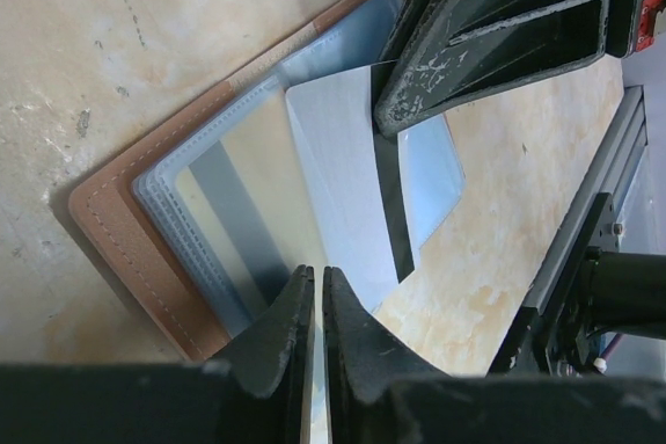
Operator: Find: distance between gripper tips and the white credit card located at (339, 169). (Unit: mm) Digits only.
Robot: 40
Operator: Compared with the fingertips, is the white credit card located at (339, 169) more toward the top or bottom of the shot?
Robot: top
